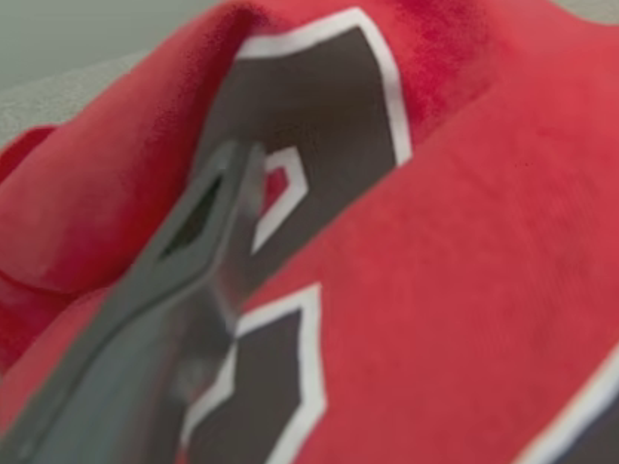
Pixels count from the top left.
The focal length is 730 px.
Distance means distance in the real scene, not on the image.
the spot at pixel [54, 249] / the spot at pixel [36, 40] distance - 53.4 cm.
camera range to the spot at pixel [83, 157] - 12.2 cm.
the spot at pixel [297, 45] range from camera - 10.2 cm.
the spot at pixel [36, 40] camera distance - 61.0 cm.
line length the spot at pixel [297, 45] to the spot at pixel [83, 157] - 4.2 cm.
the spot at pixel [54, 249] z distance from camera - 13.4 cm.
